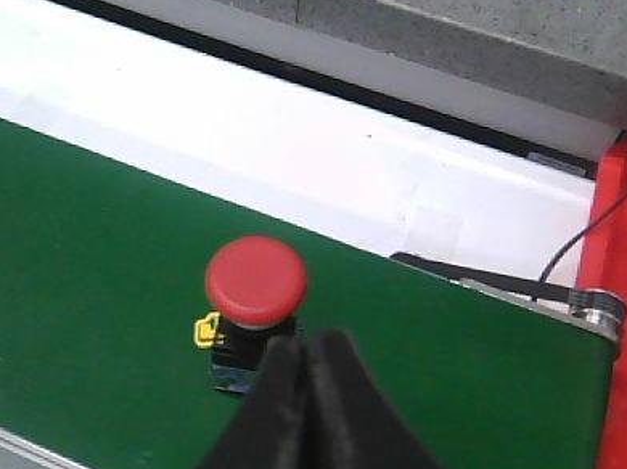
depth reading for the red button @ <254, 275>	30 cm
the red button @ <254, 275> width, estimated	4 cm
